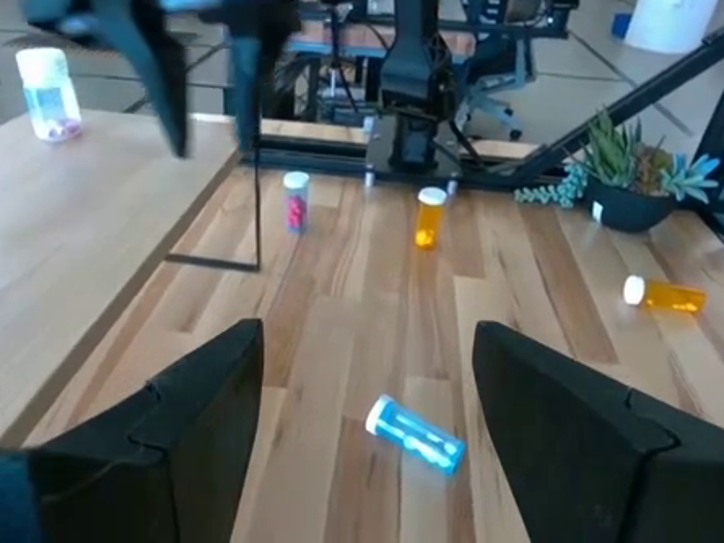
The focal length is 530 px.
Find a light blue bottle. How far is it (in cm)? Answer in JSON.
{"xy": [394, 421], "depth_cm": 35.3}
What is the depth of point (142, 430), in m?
0.061
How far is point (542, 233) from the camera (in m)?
0.612
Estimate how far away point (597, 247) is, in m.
0.589
